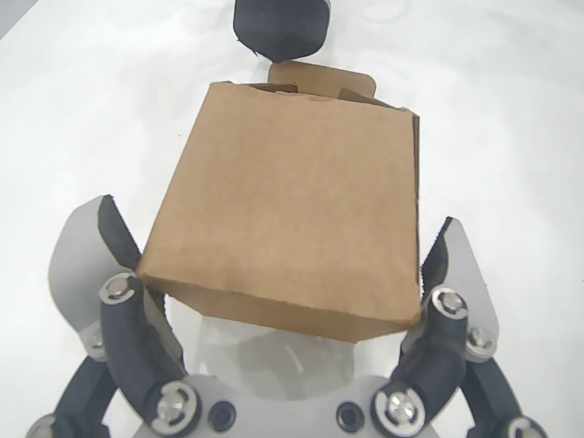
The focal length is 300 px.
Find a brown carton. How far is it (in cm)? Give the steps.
Location: (287, 220)
Edge pixels: (173, 174), (416, 219)
Apparent size = √((416 − 173)² + (219 − 174)²) = 247 px
Actual size ≈ 7.8 cm
Distance = focal length × actual size ÷ apparent size = 300 × 7.8 ÷ 247 = 9.5 cm
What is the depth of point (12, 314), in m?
0.152
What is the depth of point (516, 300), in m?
0.162
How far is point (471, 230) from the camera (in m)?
0.182
